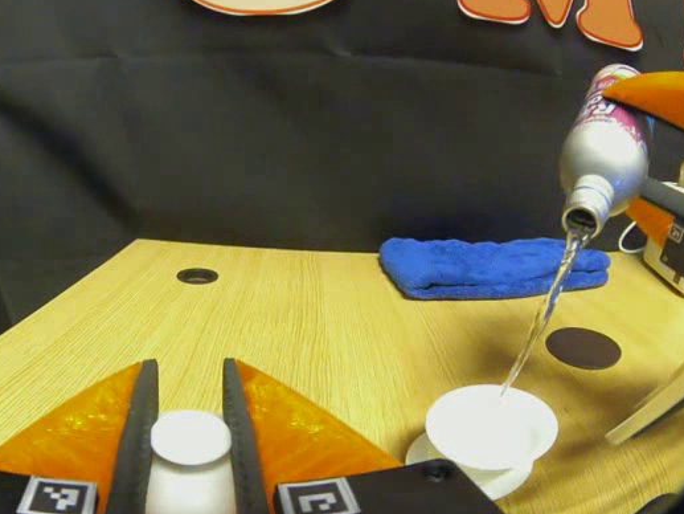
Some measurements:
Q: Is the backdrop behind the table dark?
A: Yes, it is black.
Q: distance from camera to the folded blue cloth @ (x=484, y=264)? Round it.
A: 24 inches or so.
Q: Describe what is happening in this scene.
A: A gripper on the right tilts a silver bottle, pouring clear liquid into a white bowl-like cup on a light wooden table. In the foreground, another gripper with orange fingers is around a white round-topped object. A folded blue towel lies toward the back of the table, in front of a black backdrop.
Q: Straight-line distance, the point @ (x=191, y=492) to the spot at (x=158, y=260)? Round it.
A: The distance is about 22 inches.
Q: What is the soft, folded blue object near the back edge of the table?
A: A towel.
Q: Need depth of the wooden table @ (x=312, y=326) from the camera. Round it.
A: It's roughly 18 inches from the lens.
